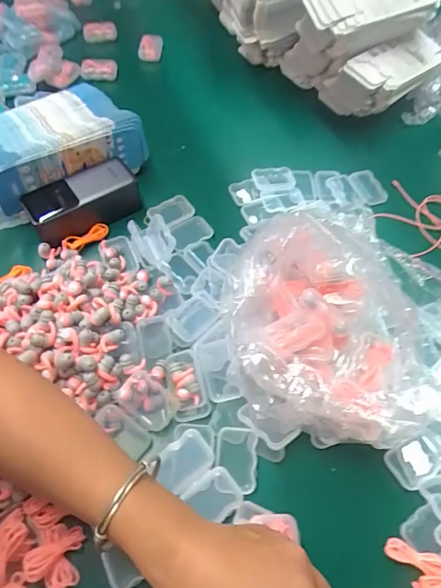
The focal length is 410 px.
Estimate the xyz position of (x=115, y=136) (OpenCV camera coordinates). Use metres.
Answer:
(-0.131, -0.196, 0.508)

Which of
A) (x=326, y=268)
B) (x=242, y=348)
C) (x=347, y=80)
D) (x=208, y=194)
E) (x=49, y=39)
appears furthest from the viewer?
(x=208, y=194)

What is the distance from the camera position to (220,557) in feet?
0.79

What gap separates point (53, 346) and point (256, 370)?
0.19 meters

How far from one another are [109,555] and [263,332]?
0.22 metres

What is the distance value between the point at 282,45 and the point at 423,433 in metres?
0.62

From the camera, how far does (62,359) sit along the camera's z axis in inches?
14.23

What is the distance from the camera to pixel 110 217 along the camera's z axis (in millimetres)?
515

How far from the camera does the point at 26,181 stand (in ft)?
1.55

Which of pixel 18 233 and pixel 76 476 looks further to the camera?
pixel 18 233

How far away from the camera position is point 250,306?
0.36 meters

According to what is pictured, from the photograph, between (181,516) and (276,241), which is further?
(276,241)

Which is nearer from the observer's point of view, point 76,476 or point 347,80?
point 76,476

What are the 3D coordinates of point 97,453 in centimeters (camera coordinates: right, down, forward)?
(-7.9, 10.3, 26.3)

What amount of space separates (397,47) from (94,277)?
21.98 inches

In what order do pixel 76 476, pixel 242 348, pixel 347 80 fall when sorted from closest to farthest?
pixel 76 476, pixel 242 348, pixel 347 80

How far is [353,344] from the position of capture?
0.39 m

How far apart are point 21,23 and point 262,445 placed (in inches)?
32.26

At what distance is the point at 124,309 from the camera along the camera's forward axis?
1.350 feet

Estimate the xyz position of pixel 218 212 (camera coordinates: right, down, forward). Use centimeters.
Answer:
(-0.5, -21.5, 106.6)

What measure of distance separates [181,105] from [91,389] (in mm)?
693

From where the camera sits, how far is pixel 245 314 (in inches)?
14.21

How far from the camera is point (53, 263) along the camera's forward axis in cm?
47.5
